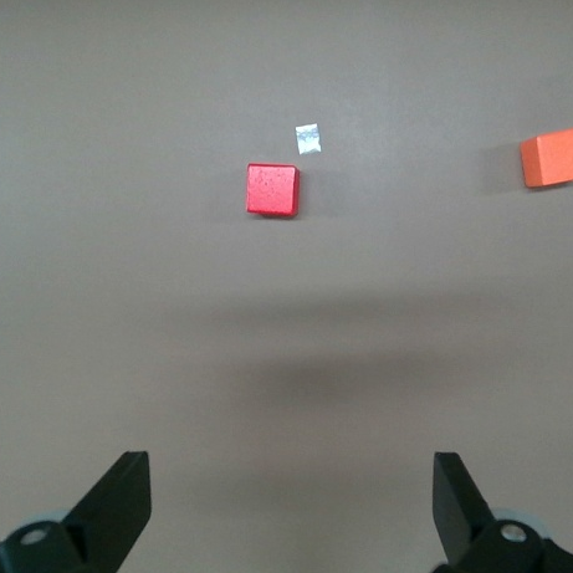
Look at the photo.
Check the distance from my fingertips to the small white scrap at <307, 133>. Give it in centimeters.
About 42.3 cm straight-line.

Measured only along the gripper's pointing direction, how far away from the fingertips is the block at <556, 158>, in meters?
I'd say 0.329 m.

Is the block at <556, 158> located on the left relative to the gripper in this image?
no

